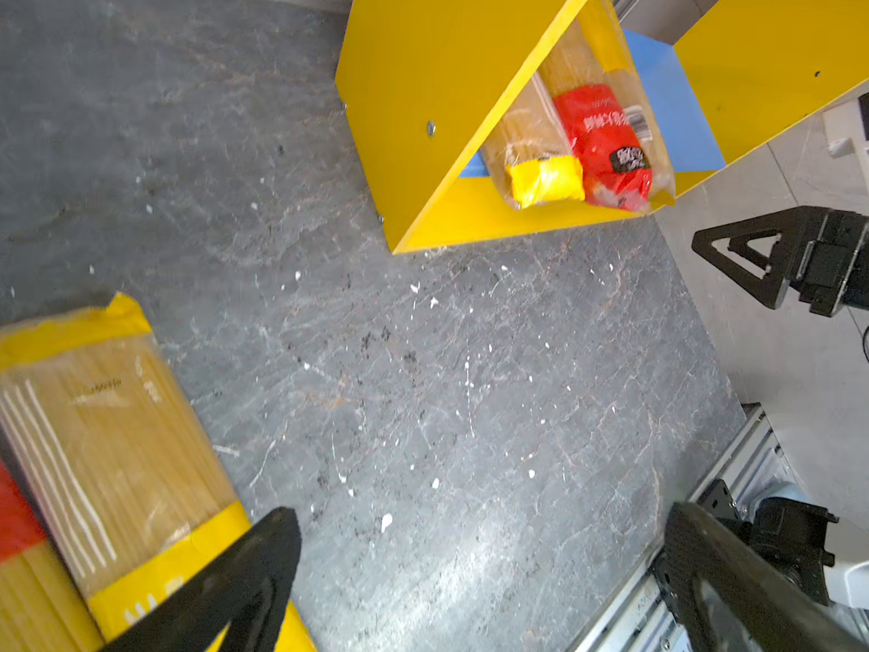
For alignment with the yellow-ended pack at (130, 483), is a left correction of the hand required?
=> yes
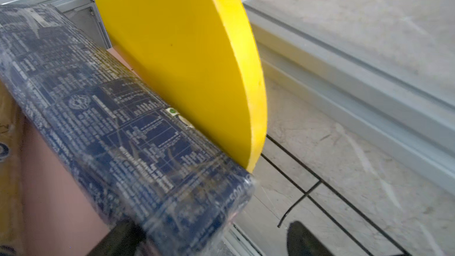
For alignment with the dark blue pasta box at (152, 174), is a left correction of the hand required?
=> yes
